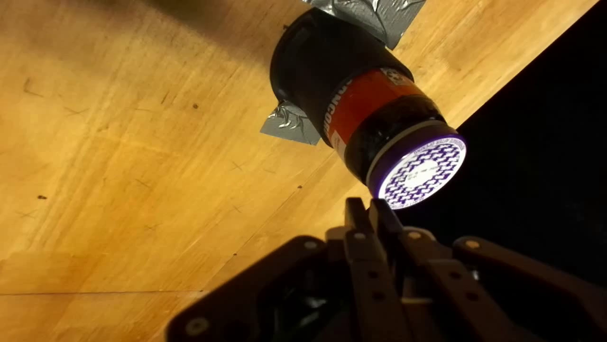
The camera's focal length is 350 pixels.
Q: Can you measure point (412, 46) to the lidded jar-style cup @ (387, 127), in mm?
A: 160 mm.
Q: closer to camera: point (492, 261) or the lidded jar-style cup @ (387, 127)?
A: Point (492, 261).
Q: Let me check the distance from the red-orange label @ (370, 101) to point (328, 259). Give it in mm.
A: 125 mm.
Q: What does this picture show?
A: A dark jar with an orange label and a purple and white patterned lid lies on its side on a wooden surface, next to pieces of silver tape, with a black gripper in front of it.
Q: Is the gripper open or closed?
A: The gripper looks closed, with its fingertips together.
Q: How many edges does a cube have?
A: A cube has 12 edges.
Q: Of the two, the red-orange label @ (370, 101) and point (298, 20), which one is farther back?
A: Point (298, 20).
